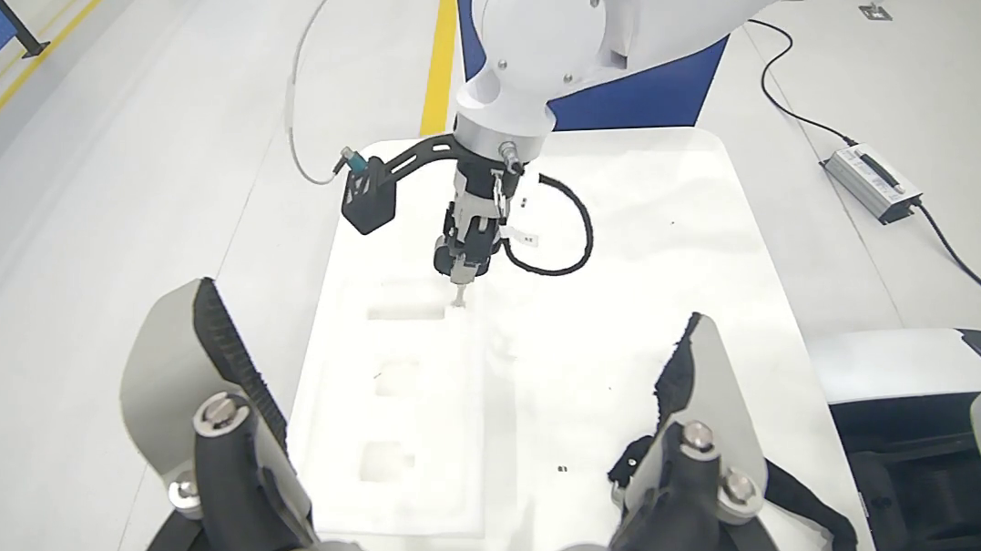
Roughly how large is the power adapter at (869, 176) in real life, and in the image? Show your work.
True span ~ 28.3 cm
Opposite edges: (839, 149), (909, 214)
Span in pixels = sqrt((909 - 839)**2 + (214 - 149)**2) = 96 px
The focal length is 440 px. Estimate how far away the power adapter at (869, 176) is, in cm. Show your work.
Distance from the camera = focal length * true span / span in pixels = 440 * 28.3 / 96 = 129.7 cm
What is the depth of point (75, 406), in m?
1.21
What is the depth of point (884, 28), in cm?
178.3
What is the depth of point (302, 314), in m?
1.29
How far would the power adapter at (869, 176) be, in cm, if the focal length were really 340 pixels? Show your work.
Distance from the camera = focal length * true span / span in pixels = 340 * 28.3 / 96 = 100.2 cm
